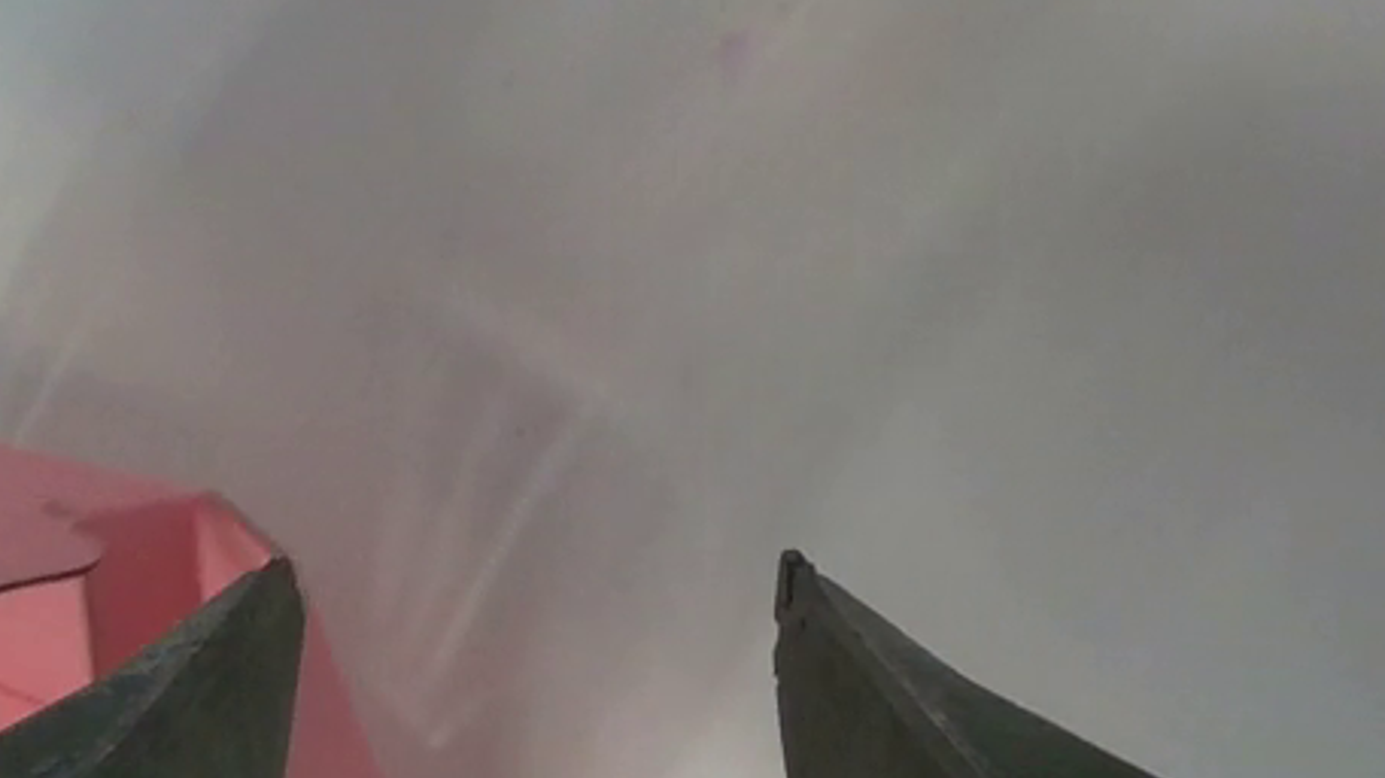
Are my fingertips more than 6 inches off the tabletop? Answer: No
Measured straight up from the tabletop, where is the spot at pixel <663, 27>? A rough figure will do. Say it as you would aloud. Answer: Zero inches
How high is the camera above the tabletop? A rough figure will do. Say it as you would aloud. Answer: Eight inches
